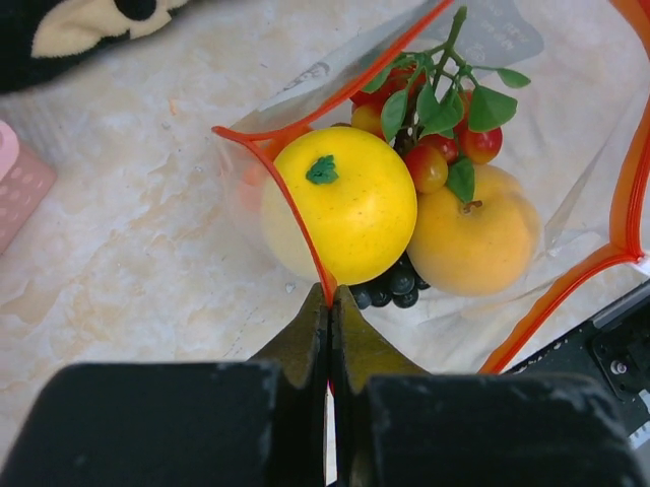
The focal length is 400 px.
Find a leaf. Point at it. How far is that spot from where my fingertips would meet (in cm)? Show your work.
Where the fingertips would meet: pixel (332, 295), depth ≈ 14.9 cm
Leaf: pixel (493, 107), depth ≈ 18.8 cm
Forward = object depth − fingertip depth = 18.8 − 14.9 = 3.9 cm
Right of the fingertips ≈ 7.7 cm
Down from the fingertips ≈ -8.5 cm
Total distance = √(forward² + right² + down²) = √(3.9² + 7.7² + (-8.5)²) = 12.1 cm
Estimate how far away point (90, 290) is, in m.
0.31
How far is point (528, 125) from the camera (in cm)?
42.0
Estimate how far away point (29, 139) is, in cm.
31.8
